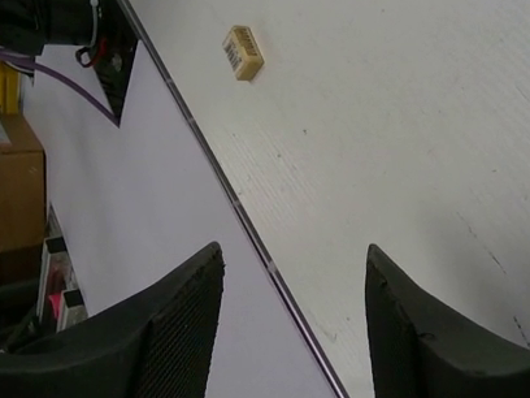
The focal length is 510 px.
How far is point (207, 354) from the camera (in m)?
0.127
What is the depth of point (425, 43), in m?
0.252
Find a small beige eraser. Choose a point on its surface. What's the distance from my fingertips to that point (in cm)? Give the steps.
Where the fingertips would meet: at (293, 255), depth ≈ 14.9 cm
Small beige eraser: at (246, 60), depth ≈ 35.1 cm
Forward = object depth - fingertip depth = 35.1 - 14.9 = 20.2 cm
Right of the fingertips ≈ -4.1 cm
Down from the fingertips ≈ -11.2 cm
Distance = √(forward² + right² + down²) = √(20.2² + (-4.1)² + (-11.2)²) = 23.5 cm
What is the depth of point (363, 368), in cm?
32.3
